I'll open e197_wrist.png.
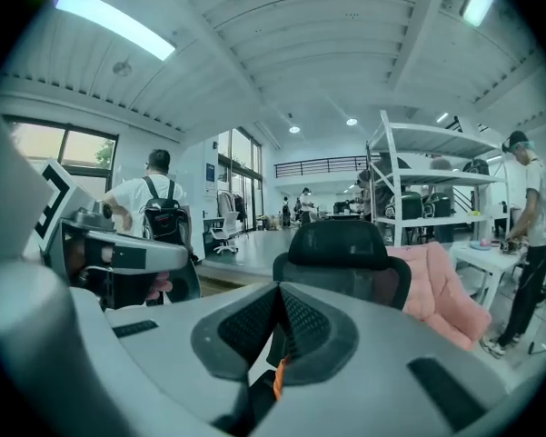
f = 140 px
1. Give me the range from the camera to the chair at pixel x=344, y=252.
0.44 meters.
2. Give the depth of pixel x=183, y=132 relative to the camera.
2.16 meters.
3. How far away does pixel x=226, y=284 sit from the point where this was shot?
1.82 meters.
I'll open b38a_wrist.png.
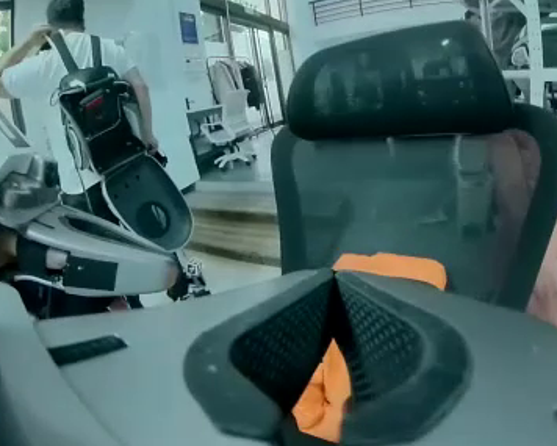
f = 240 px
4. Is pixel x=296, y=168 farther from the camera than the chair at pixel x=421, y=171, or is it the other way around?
Pixel x=296, y=168.
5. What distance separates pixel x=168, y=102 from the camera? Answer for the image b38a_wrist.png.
2.30 meters.
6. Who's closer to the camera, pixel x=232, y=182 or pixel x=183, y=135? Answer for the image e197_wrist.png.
Pixel x=183, y=135.
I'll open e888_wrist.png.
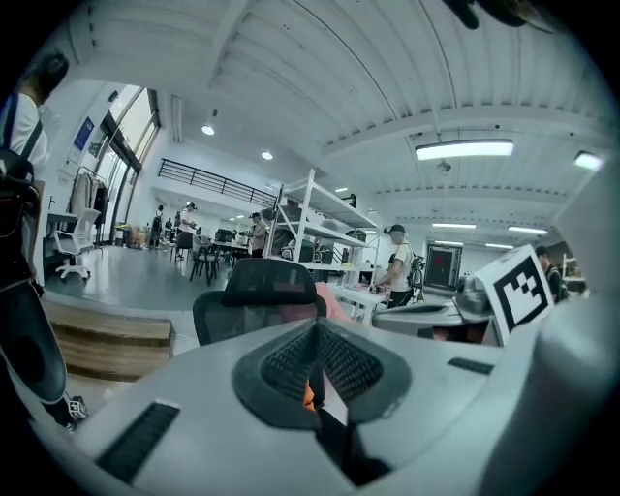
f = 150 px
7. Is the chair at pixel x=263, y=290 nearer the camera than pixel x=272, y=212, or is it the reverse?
The chair at pixel x=263, y=290.
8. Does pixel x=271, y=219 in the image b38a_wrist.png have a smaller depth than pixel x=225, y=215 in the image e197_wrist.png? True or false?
True.
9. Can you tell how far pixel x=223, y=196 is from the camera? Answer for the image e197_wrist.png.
3.37 meters.
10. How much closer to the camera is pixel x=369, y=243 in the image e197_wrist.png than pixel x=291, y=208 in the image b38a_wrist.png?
0.13 meters.
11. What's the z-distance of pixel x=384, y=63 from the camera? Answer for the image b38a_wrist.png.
0.27 meters.
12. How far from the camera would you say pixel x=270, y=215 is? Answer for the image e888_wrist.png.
1.76 meters.
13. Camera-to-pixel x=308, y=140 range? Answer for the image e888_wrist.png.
1.86 meters.
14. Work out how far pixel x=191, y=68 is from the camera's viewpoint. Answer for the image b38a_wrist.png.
2.63 meters.
